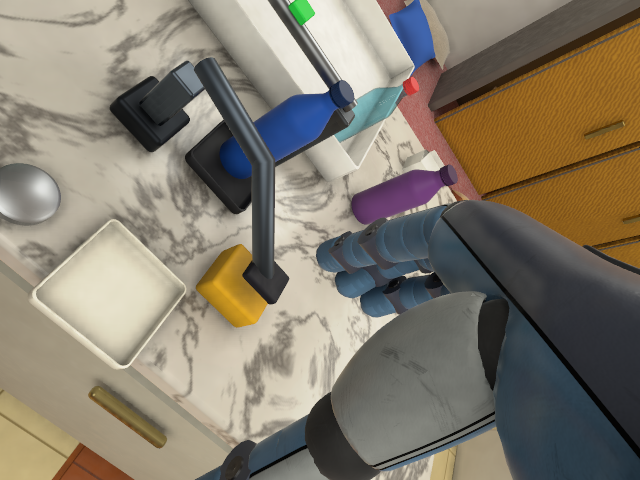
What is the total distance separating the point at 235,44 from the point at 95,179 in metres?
0.367

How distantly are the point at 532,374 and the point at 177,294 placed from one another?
56.7 centimetres

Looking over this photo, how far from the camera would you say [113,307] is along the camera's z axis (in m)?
0.524

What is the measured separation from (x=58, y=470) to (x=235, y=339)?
0.877m

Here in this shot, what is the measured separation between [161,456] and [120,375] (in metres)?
0.349

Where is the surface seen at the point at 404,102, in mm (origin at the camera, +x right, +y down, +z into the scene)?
(450, -732, 2356)

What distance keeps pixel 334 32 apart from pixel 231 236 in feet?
2.155

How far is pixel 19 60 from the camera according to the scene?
1.714 feet

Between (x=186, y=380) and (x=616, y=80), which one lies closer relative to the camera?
(x=186, y=380)

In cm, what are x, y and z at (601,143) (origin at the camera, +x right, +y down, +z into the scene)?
(148.4, -50.9, 233.4)

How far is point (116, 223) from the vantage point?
0.538m

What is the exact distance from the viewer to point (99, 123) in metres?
0.575

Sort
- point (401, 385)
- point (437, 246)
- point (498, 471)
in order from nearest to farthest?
point (401, 385) < point (437, 246) < point (498, 471)

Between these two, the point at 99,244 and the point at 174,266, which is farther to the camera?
the point at 174,266

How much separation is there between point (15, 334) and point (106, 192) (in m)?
0.350

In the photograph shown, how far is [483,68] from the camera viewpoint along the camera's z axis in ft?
8.058

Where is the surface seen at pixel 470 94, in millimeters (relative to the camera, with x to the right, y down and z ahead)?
(987, -954, 2905)

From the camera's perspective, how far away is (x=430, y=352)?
0.077 meters

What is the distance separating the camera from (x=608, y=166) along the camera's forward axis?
2.399 m

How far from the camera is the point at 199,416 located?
0.598m

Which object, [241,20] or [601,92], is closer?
[241,20]

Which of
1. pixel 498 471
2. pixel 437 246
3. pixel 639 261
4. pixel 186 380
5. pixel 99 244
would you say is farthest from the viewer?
pixel 639 261

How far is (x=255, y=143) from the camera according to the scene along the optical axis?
0.519 meters
